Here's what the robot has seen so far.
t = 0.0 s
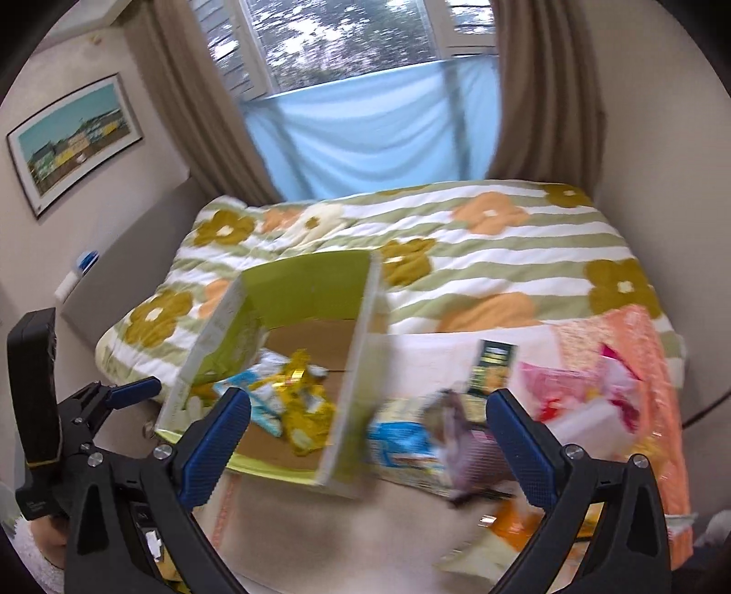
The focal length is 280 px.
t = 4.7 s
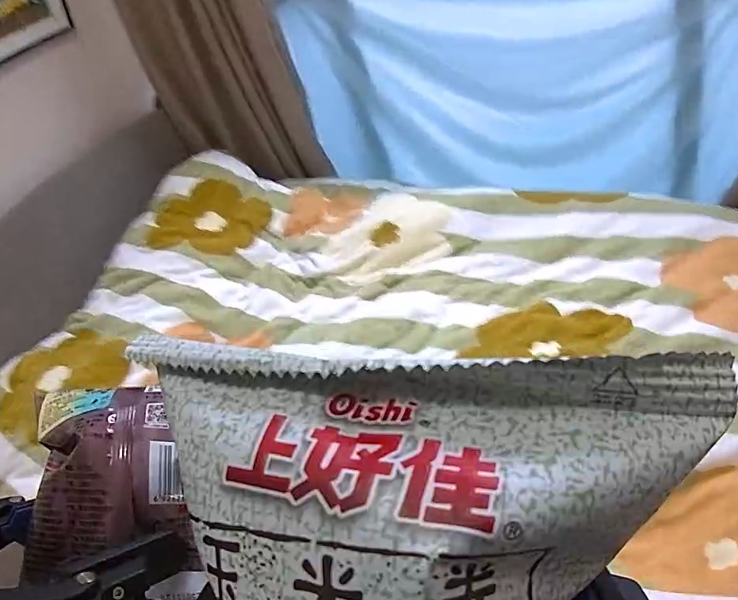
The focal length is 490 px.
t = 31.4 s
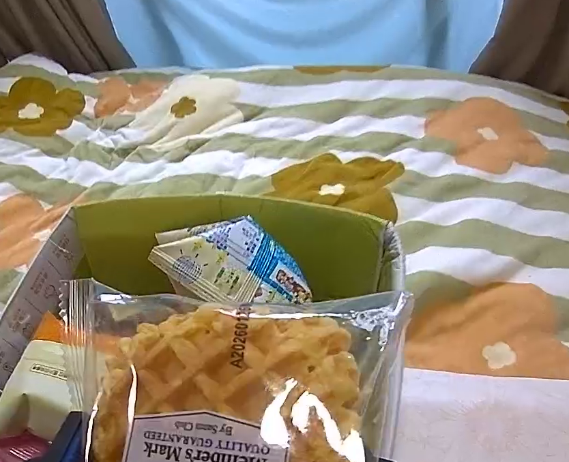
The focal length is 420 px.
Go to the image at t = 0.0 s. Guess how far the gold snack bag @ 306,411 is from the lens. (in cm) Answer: Around 30.1 centimeters
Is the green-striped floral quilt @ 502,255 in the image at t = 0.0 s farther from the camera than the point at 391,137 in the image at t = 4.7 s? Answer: No
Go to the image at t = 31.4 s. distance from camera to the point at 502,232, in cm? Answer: Around 64.5 centimeters
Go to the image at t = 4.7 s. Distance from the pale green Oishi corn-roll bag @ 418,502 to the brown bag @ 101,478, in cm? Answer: Around 15.0 centimeters
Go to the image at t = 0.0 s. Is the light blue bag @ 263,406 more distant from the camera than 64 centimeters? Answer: No
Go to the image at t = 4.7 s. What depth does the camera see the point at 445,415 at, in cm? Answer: Around 7.2 centimeters
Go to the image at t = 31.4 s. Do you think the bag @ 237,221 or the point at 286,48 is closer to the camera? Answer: The bag @ 237,221
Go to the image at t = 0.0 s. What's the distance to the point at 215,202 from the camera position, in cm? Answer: Around 124.5 centimeters
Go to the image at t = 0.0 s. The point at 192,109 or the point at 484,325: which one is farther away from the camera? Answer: The point at 192,109
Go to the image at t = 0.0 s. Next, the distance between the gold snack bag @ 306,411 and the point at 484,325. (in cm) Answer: Around 47.3 centimeters
